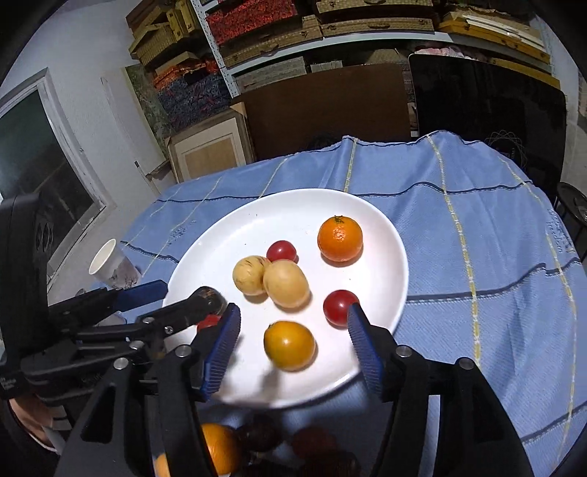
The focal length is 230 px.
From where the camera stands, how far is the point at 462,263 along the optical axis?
0.184 metres

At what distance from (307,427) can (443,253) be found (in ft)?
0.672

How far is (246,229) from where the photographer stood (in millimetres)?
302

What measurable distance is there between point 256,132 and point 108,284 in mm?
1091

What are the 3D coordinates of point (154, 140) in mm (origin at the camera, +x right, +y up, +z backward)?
(-968, 756, -1200)

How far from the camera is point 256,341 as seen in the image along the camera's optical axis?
194 millimetres

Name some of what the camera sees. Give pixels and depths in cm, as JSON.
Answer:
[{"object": "white plate", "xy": [382, 279], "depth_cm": 19.0}, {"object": "yellow tomato", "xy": [290, 345], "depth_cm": 14.8}]

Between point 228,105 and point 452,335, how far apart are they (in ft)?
4.702

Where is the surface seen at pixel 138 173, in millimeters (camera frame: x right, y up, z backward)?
(-1017, 500, -1151)

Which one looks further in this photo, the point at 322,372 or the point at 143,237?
the point at 143,237

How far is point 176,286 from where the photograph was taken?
24.1 centimetres

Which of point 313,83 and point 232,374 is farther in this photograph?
point 313,83

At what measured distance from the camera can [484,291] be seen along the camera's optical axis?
15.5 centimetres

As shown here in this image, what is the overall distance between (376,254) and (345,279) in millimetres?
39

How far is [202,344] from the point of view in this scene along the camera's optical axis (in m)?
0.082

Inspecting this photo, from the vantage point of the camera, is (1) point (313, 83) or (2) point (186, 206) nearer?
(2) point (186, 206)

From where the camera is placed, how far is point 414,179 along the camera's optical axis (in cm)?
27.9

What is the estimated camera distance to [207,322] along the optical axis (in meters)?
0.188
